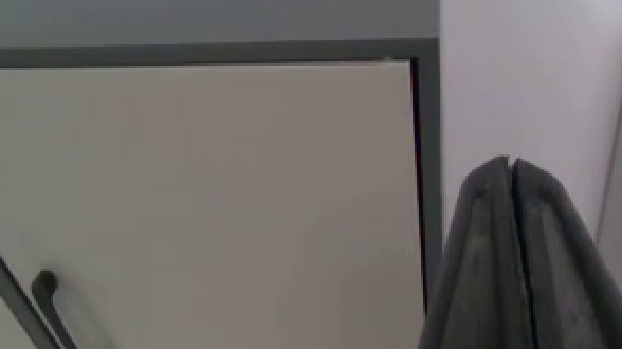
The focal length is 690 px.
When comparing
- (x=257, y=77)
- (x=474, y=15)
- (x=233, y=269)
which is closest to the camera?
(x=257, y=77)

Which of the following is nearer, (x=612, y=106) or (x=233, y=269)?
(x=233, y=269)

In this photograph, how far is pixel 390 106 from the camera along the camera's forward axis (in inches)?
13.00

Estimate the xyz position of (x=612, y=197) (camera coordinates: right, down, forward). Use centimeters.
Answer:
(30.9, 2.3, 67.0)

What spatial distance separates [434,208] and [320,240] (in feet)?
0.223

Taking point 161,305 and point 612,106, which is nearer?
point 161,305

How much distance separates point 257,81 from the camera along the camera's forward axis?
1.088 feet

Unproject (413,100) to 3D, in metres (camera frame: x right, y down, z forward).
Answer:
(0.049, -0.035, 0.327)

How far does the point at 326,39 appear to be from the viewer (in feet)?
1.031

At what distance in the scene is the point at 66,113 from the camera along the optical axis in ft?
1.181

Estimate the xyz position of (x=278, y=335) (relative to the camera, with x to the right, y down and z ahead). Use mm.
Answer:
(-19, 104, 458)

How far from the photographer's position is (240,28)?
1.087 feet

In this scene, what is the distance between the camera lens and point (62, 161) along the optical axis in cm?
38.1

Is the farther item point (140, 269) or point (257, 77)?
point (140, 269)

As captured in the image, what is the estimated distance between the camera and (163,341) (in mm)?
476

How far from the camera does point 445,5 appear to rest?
60.3 centimetres

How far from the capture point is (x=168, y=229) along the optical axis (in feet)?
1.327

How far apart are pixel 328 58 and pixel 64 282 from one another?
230 millimetres

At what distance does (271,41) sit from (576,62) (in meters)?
0.396

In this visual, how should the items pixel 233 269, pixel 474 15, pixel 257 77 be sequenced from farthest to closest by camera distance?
pixel 474 15
pixel 233 269
pixel 257 77

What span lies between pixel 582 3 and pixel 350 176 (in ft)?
1.110

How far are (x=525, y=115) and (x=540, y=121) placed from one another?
17mm

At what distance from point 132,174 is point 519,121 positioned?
0.413 metres
